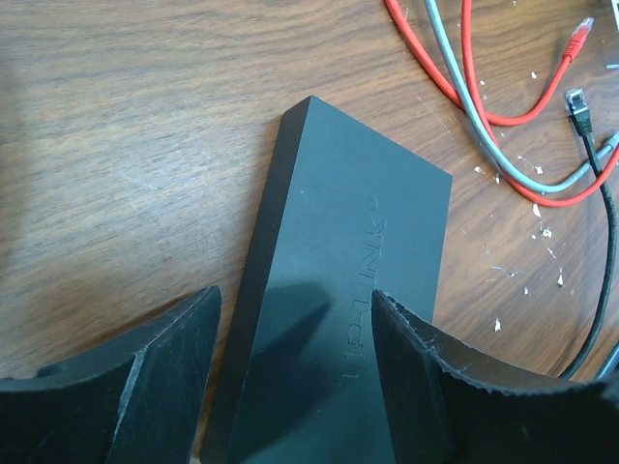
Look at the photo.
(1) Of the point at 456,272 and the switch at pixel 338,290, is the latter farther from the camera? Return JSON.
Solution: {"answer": false}
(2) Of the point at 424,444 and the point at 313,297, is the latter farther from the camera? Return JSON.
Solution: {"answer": true}
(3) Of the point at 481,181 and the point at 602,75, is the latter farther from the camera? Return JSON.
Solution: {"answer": true}
